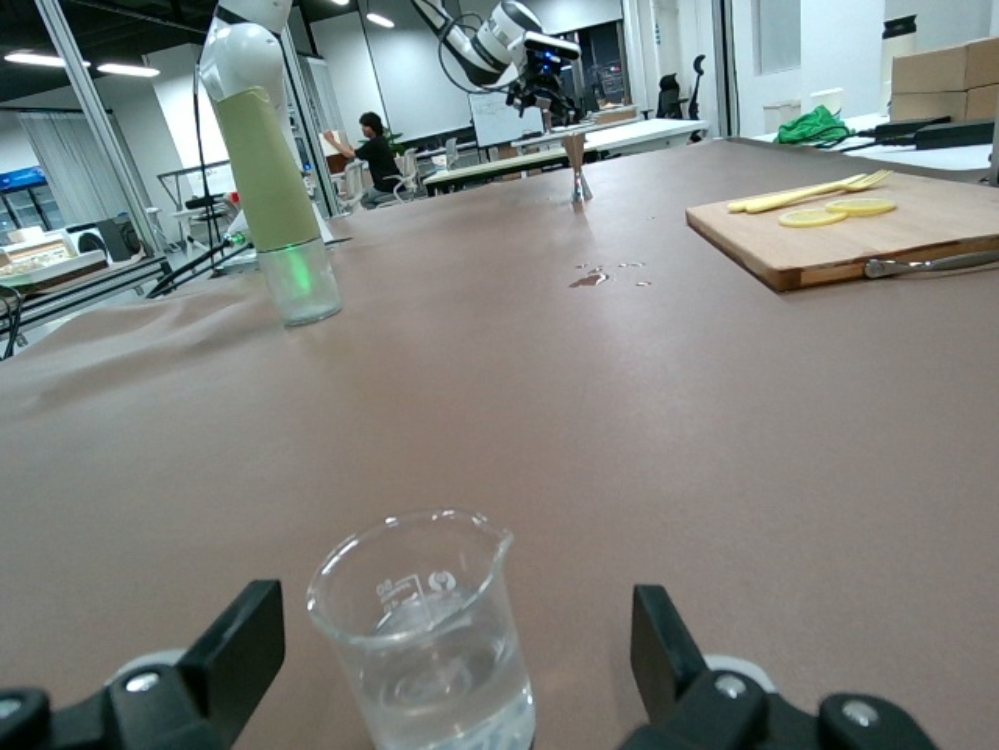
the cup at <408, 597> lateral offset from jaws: 0.015 meters to the left.
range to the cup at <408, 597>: 0.167 meters.
